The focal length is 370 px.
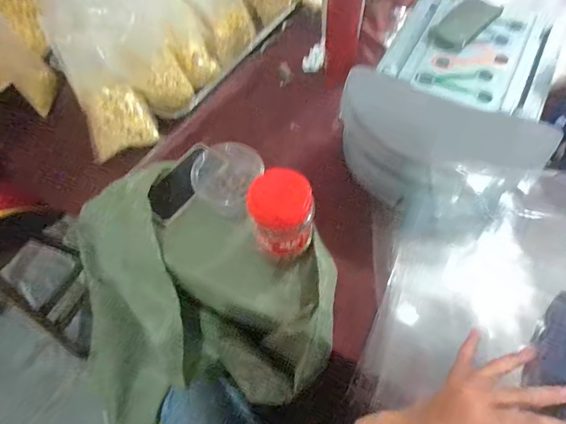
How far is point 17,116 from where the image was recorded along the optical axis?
731mm

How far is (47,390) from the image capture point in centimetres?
104.9

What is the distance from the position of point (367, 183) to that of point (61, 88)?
0.660 metres

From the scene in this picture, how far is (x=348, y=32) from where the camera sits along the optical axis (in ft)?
2.207

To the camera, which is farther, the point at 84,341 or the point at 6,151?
the point at 84,341

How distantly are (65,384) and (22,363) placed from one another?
139mm

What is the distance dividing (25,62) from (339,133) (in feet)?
2.378

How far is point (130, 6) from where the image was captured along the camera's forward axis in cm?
63.1

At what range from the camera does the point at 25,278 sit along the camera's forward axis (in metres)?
1.269

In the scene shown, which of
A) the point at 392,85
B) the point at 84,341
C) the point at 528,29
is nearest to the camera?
the point at 392,85

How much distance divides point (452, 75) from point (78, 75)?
65.8 centimetres

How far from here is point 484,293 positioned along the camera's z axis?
532 millimetres

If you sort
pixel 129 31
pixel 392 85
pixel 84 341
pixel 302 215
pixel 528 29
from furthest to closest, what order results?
1. pixel 84 341
2. pixel 528 29
3. pixel 129 31
4. pixel 392 85
5. pixel 302 215

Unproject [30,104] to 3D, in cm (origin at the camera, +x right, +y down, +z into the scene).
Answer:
(-50.9, -21.8, 74.9)

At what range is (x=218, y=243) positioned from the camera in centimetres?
60.3

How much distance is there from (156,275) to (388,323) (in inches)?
14.21

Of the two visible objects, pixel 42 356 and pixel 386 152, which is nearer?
pixel 386 152

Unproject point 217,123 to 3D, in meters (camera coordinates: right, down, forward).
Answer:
(-0.127, -0.172, 0.717)

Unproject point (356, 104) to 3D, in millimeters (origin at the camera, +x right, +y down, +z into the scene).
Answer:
(115, -168, 578)

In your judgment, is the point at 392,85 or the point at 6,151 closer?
the point at 392,85

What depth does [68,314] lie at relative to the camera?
3.402 ft

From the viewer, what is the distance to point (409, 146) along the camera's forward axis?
0.560 meters

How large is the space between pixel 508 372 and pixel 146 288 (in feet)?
1.645
